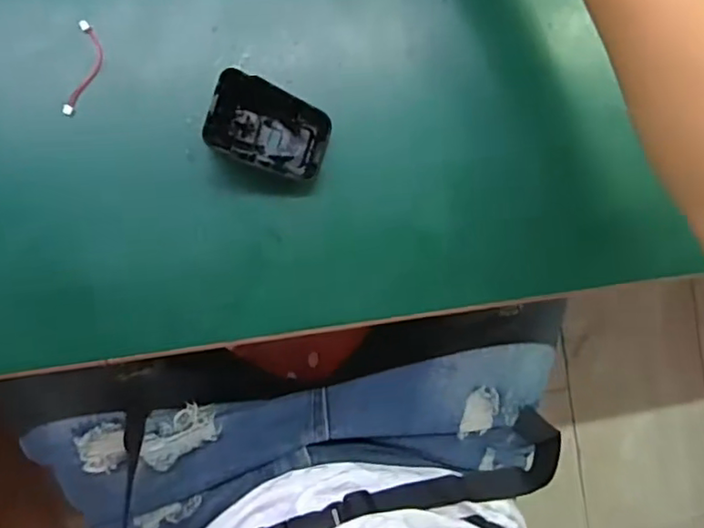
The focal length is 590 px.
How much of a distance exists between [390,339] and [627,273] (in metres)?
0.20

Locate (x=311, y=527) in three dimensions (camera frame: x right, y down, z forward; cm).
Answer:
(-2.7, 18.0, 40.7)

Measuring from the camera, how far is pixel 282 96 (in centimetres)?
32.9

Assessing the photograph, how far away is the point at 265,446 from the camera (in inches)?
17.96

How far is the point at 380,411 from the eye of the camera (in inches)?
18.41

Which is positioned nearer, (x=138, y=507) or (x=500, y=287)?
(x=500, y=287)

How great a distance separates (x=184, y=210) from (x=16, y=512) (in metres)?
0.63

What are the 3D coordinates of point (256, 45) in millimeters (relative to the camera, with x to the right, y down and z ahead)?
(-56, -128, 350)

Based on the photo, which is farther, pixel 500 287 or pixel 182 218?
pixel 500 287

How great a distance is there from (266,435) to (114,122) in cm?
25.4

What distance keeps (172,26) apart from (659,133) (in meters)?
0.27

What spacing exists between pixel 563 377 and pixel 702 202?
920 millimetres

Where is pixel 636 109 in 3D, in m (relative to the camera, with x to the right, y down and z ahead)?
(0.151, -0.082, 0.310)

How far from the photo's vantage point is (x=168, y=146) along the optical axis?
13.56 inches

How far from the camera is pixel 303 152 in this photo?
35.5cm

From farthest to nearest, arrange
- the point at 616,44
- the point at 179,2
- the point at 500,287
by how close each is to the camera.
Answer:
the point at 500,287, the point at 179,2, the point at 616,44

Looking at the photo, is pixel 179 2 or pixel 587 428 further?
pixel 587 428

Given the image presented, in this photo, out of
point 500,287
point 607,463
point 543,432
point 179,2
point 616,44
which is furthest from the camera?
point 607,463

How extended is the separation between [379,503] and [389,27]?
324 millimetres

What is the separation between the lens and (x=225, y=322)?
353 mm

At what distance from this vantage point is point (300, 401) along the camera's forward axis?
0.48 meters

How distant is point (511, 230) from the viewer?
0.39 meters

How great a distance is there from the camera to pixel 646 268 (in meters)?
0.40
